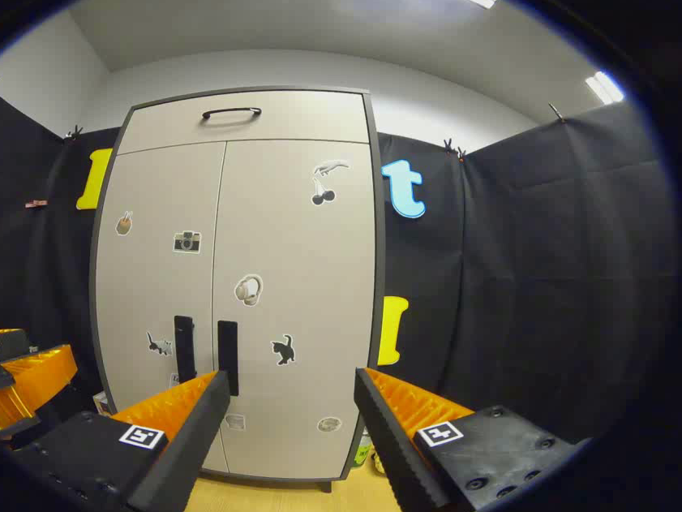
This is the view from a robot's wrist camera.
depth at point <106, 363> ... 319 mm
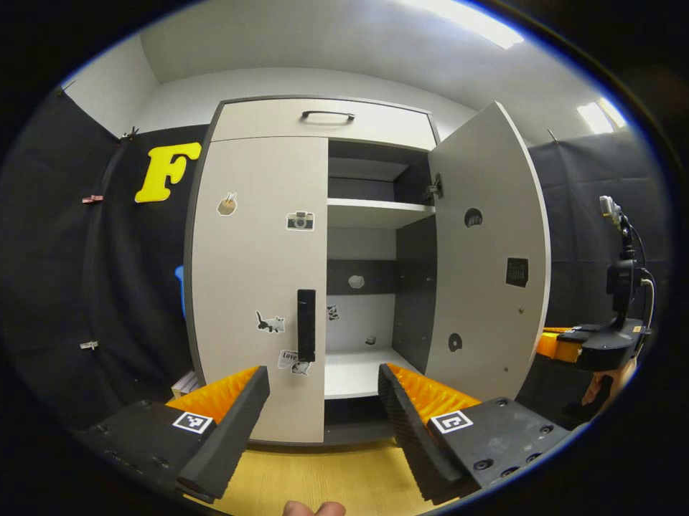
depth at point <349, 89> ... 1167 mm
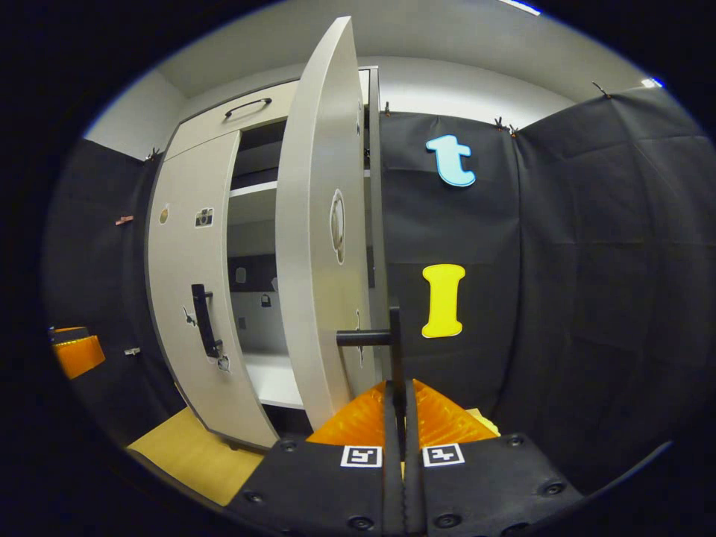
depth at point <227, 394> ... 335 mm
